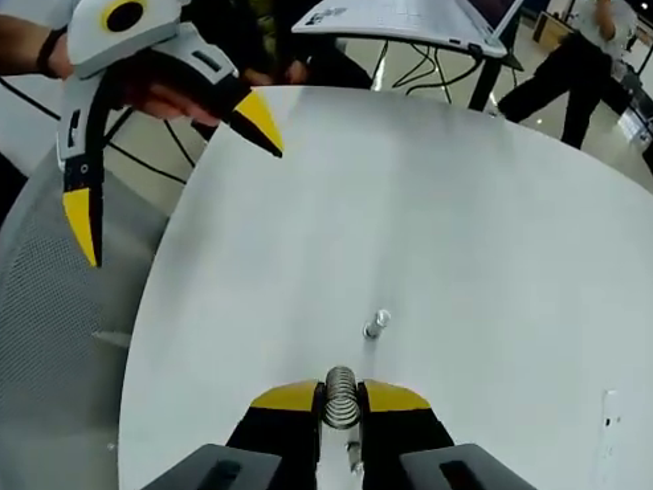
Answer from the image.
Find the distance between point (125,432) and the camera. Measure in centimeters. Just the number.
18.6
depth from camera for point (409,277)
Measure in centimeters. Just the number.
26.1
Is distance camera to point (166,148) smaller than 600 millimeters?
No.
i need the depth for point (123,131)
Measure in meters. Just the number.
1.619
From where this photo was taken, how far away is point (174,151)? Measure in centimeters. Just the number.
143.0
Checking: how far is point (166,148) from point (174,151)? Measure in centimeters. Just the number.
8.2
